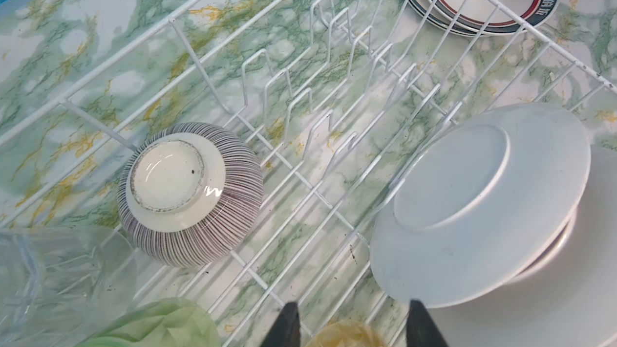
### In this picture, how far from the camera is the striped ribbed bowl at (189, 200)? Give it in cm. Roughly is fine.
23 cm

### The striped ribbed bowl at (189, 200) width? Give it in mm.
100 mm

